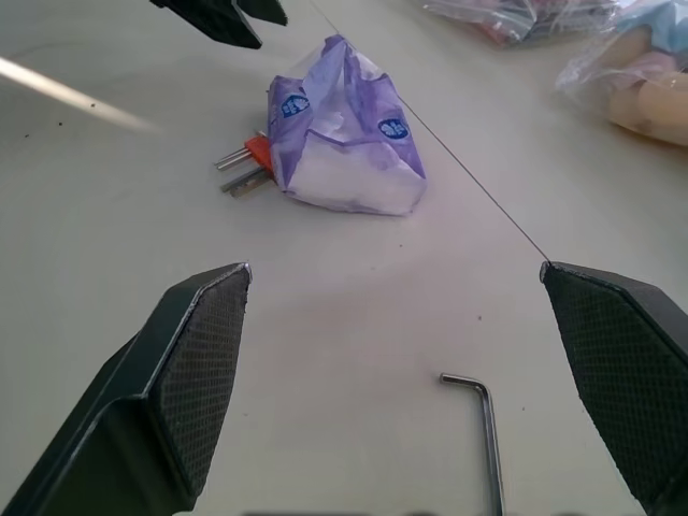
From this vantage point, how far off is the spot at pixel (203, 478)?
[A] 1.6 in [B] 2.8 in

[B]

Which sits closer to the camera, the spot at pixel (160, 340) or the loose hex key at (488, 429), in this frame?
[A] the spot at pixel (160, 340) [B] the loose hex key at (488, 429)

[A]

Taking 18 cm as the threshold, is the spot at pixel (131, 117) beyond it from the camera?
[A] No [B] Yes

[B]

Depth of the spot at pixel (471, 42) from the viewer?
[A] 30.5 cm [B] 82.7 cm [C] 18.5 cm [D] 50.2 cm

[D]

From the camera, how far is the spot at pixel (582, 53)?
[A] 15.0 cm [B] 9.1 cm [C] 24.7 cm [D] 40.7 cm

[D]

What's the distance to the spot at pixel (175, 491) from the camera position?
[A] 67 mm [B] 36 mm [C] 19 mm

[A]

